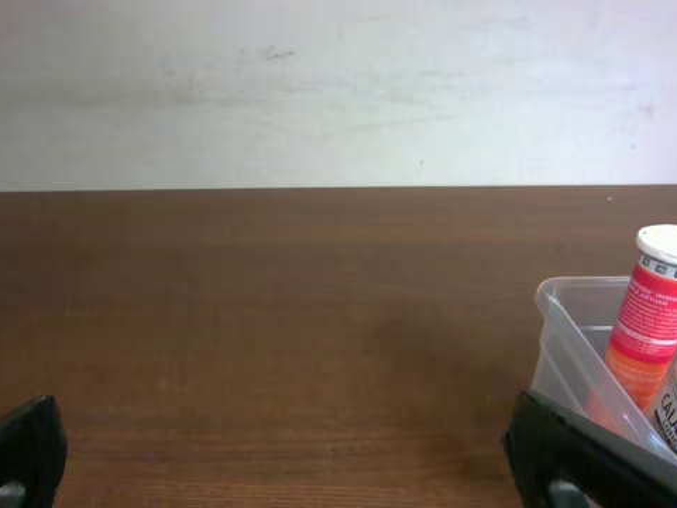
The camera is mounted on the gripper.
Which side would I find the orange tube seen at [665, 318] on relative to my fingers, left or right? Looks like right.
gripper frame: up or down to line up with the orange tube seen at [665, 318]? The gripper should go down.
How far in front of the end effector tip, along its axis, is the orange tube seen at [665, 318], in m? Roughly 0.111 meters.
